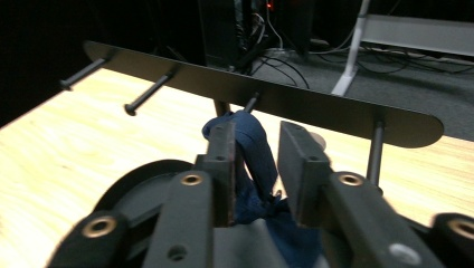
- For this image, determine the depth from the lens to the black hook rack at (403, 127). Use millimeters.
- around 115 mm
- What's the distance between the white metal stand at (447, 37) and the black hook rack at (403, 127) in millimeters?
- around 1465 mm
